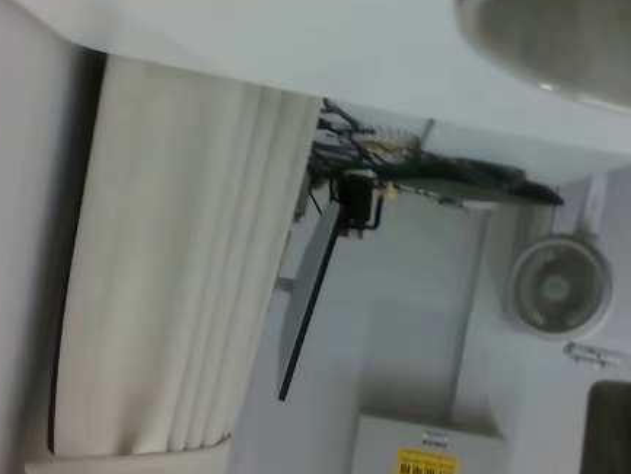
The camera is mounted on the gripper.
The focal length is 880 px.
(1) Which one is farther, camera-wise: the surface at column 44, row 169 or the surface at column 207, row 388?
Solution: the surface at column 207, row 388
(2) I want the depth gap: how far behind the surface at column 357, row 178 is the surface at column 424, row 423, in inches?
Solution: 41.5 inches
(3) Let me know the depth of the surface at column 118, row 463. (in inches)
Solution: 31.5 inches
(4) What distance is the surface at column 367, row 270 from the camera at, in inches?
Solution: 132.7 inches
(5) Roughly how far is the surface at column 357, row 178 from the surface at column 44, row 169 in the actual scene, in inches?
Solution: 65.9 inches
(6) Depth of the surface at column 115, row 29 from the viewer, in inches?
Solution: 23.7 inches
